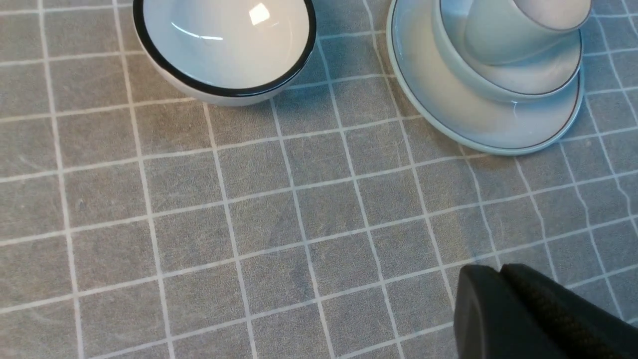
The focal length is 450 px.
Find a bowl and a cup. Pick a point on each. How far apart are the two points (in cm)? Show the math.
Bowl: at (227, 48), depth ≈ 30.9 cm
Cup: at (515, 28), depth ≈ 30.7 cm
Gap across the image ≈ 19.7 cm
Depth gap = 30.9 - 30.7 = 0.2 cm
Total distance = √(gap across the image² + depth gap²) = √(19.7² + 0.2²) = 19.7 cm
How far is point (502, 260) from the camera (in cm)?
34.6
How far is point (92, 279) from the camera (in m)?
0.275
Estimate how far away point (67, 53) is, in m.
0.306
